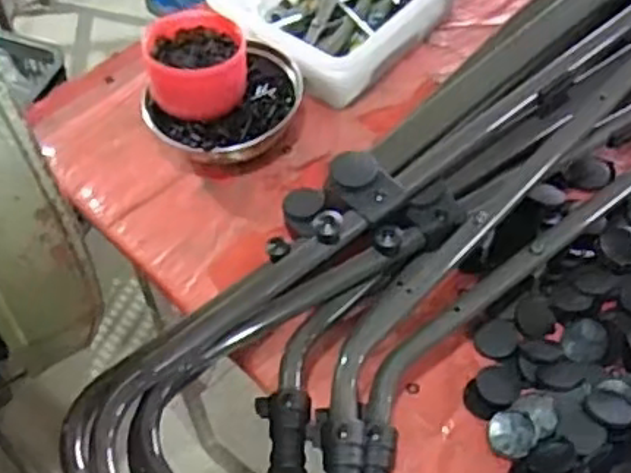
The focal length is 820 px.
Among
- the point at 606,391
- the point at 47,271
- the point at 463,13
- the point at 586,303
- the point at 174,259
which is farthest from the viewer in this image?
the point at 463,13

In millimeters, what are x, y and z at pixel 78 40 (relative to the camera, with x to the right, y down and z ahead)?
(-688, -564, 2421)

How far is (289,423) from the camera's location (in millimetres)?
549

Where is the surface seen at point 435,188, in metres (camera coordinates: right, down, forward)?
(0.094, -0.037, 0.647)

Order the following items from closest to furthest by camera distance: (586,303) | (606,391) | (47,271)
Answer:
1. (47,271)
2. (606,391)
3. (586,303)

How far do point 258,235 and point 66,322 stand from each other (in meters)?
0.201

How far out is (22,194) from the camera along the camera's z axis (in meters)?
0.490

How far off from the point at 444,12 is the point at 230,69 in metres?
0.284

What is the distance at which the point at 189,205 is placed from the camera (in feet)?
2.501

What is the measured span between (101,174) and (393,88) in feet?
0.998

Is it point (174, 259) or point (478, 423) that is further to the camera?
point (174, 259)

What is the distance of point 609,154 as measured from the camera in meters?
0.757

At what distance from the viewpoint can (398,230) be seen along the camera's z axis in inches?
24.56

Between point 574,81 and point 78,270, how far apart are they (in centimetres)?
42.9

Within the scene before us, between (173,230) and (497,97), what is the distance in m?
0.307

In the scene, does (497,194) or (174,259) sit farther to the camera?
(174,259)

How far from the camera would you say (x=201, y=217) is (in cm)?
75.5

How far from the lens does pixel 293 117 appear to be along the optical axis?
0.817 m

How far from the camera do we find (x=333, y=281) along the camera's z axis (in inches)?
24.95

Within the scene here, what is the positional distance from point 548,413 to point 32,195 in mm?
391

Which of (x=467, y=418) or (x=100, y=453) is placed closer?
(x=100, y=453)

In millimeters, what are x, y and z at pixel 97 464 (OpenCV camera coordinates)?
(-147, 153, 533)

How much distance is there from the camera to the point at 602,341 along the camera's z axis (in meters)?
0.632
